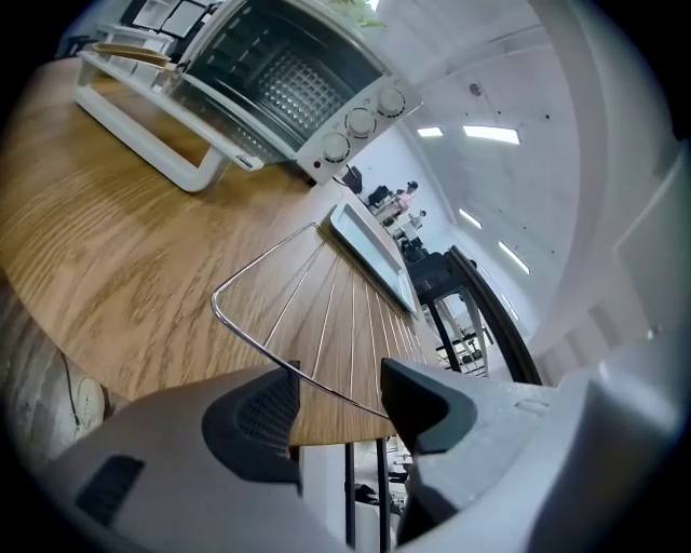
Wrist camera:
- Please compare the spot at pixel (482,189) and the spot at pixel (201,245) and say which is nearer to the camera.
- the spot at pixel (201,245)
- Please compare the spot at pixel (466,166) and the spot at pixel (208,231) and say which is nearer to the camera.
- the spot at pixel (208,231)
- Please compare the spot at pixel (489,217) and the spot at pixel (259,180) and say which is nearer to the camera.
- the spot at pixel (259,180)
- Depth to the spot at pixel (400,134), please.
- 12.0 feet
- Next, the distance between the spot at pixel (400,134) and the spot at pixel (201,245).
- 18.7 feet
